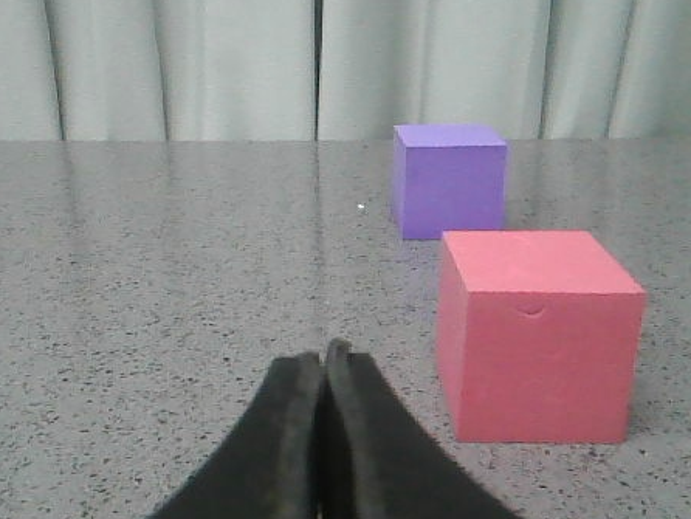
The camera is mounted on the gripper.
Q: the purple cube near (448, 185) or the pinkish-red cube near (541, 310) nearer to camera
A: The closer one is the pinkish-red cube.
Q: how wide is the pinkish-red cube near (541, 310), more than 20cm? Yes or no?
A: No.
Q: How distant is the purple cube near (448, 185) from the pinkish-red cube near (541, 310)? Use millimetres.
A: Approximately 206mm.
